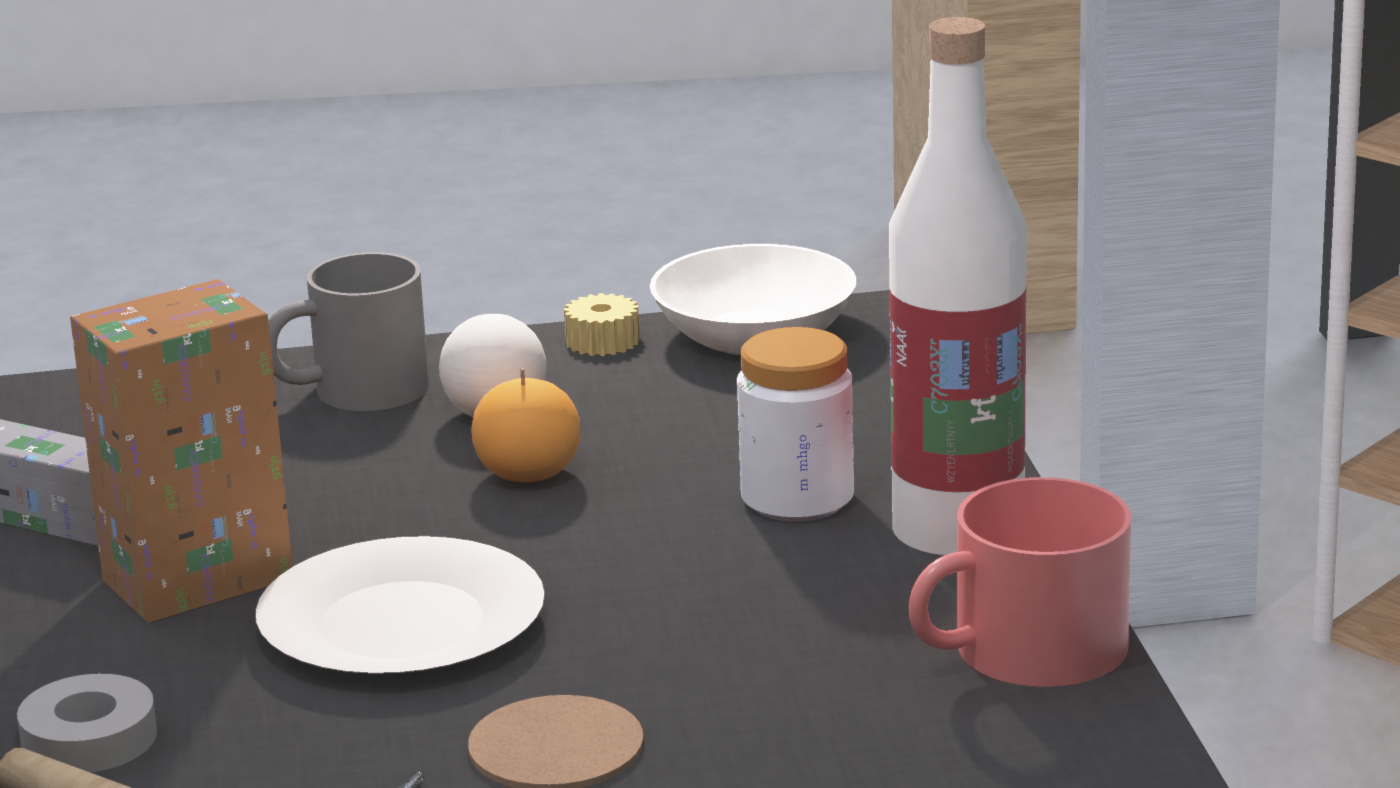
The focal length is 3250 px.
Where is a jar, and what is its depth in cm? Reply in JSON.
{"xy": [795, 424], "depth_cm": 185.2}
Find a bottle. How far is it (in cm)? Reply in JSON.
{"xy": [955, 307], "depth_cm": 177.6}
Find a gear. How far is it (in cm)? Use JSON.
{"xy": [601, 324], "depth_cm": 210.4}
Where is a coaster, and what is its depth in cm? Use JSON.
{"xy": [555, 742], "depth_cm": 165.7}
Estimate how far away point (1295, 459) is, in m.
3.869
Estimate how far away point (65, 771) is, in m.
1.606
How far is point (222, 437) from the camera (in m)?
1.784
